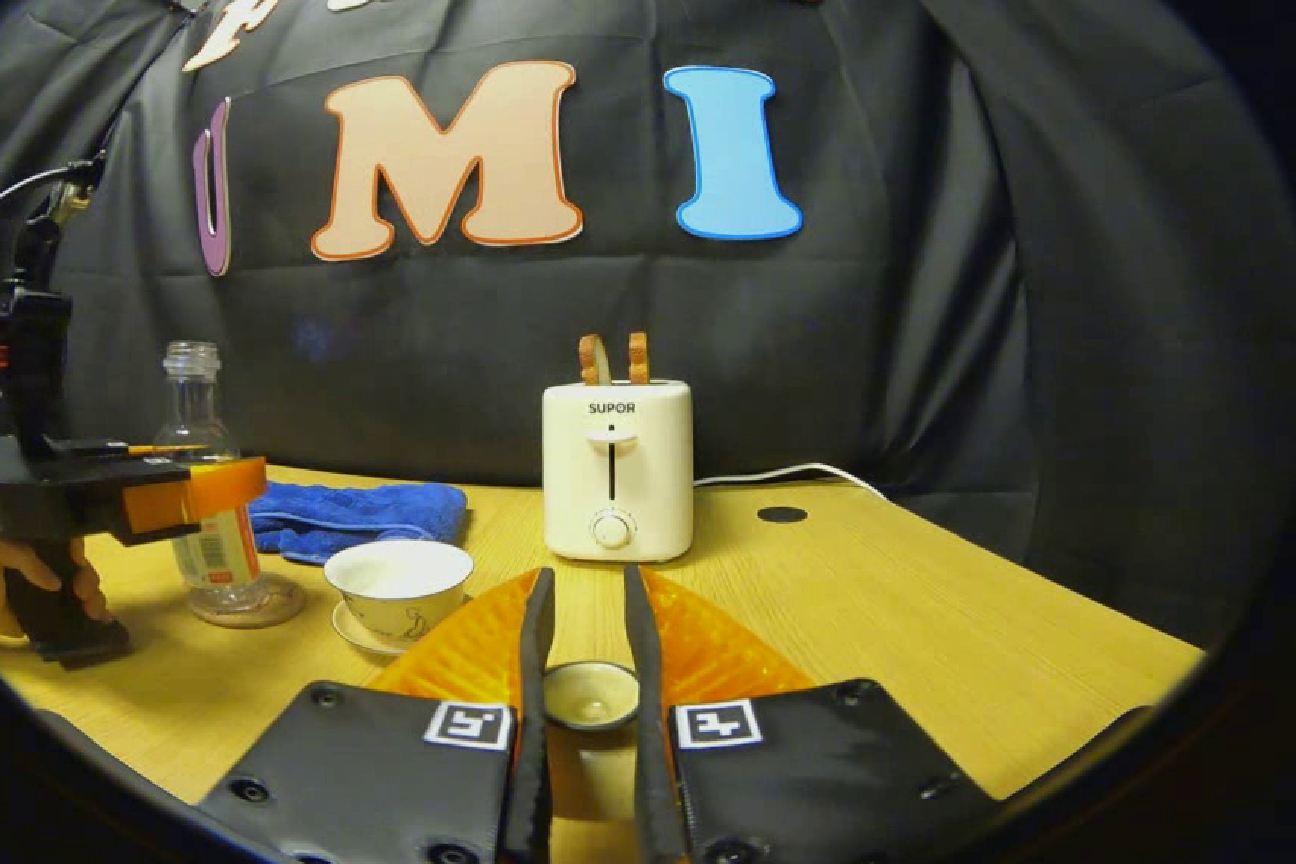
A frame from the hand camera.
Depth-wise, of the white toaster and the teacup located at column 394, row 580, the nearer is the teacup.
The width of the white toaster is 128 millimetres.
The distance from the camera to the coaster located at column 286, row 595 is 274 millimetres.
